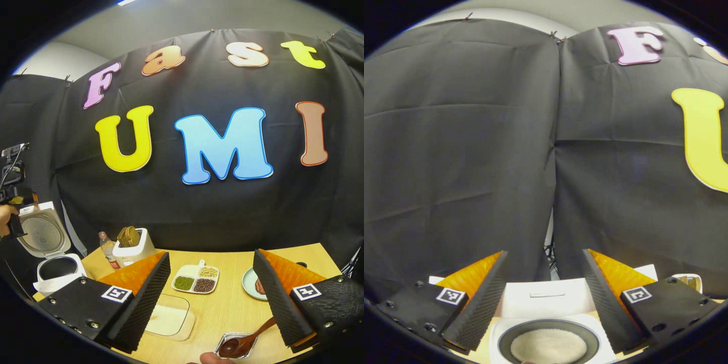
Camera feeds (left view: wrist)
1. Is the spot at (91, 159) at less than 1100 millimetres from the camera? Write 1 for yes and 0 for no.
1
2. Can you tell how far the white toaster at (135, 251) is from the camera, in millimetres? Number only.
497
3. Need depth of the spot at (177, 187) from the camera. I need it in millimetres. Number only.
676
4. From where this photo was taken, how far away is the bottle at (109, 250), in millimetres? Number only.
535
5. Estimate the distance from the camera to the plate at (251, 284). I need it in millimetres. Number only.
393
